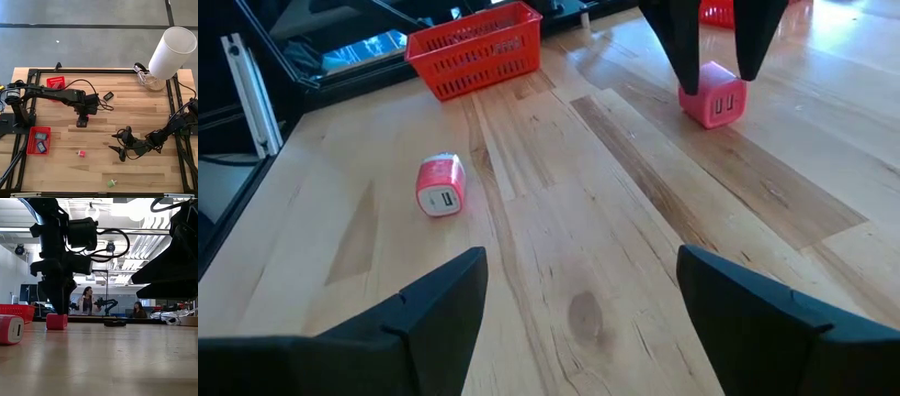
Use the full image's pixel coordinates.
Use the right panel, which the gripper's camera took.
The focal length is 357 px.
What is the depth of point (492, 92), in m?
0.400
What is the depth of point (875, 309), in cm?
14.8
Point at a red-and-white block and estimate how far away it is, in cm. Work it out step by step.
Location: (441, 183)
Edges: (440, 154), (440, 216)
Size in the image = 216 − 154 = 62 px
Real size ≈ 4.4 cm
Depth = focal length × real size / size in the image = 357 × 4.4 / 62 = 25.3 cm
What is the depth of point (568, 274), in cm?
19.5
